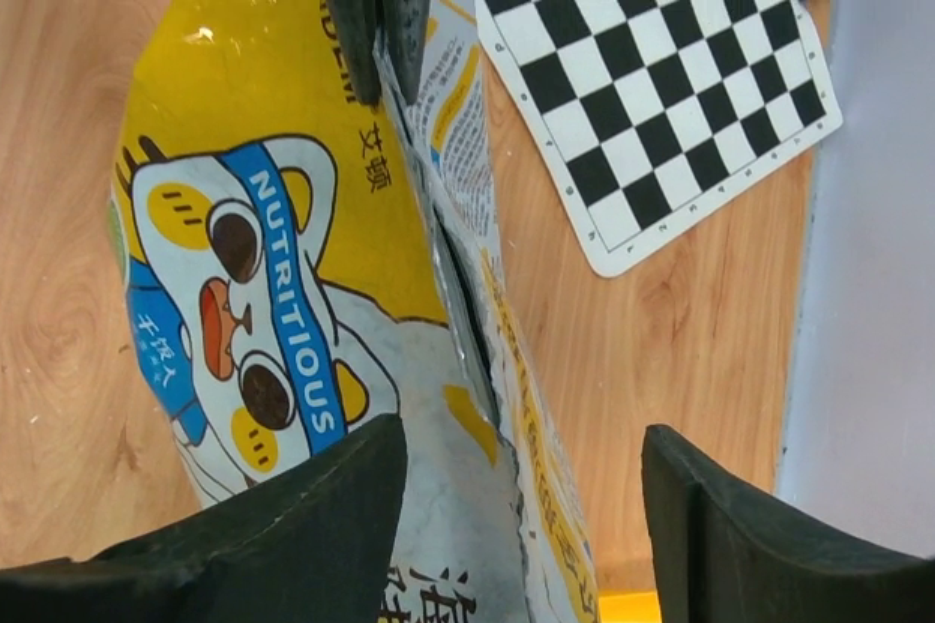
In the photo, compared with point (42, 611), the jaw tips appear higher.
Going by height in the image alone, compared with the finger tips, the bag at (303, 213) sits higher.
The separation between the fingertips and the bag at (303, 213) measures 3.6in.
